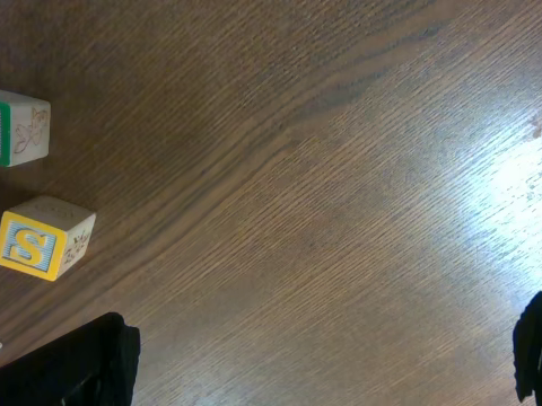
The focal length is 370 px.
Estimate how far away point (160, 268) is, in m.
0.224
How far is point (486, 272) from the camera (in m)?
0.241
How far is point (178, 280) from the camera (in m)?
0.226
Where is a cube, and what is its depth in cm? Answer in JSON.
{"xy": [45, 229], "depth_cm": 17.9}
